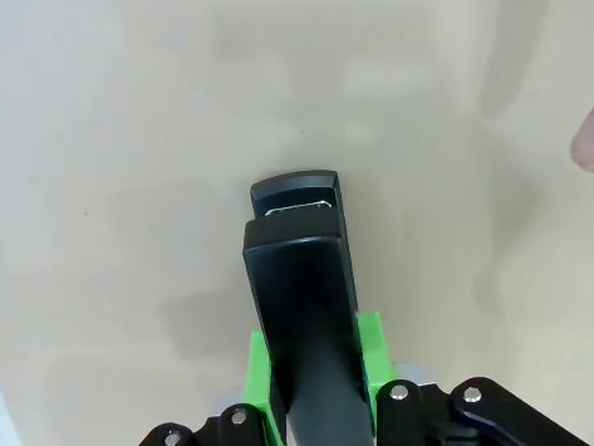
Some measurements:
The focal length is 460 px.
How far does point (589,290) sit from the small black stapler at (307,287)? The small black stapler at (307,287) and point (589,290) are 13.6 centimeters apart.
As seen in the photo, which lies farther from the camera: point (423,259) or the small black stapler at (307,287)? Of point (423,259) and the small black stapler at (307,287), the more remote from the camera is point (423,259).
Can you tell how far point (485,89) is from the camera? The z-distance from the camera to point (485,89) is 15.4 centimeters.
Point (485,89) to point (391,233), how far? The direct distance between point (485,89) and point (391,233) works out to 6.5 centimeters.
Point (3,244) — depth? Point (3,244) sits 18.8 centimeters from the camera.
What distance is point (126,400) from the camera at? In this image, the depth of point (126,400) is roughly 20.4 centimeters.
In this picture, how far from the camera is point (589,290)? The distance from the camera to point (589,290) is 17.0 centimeters.
